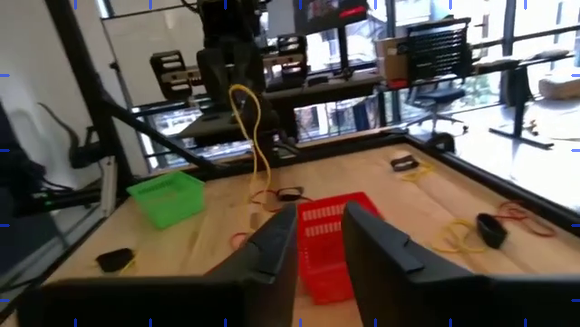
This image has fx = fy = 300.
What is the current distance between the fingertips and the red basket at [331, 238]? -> The gap is 33.3cm.
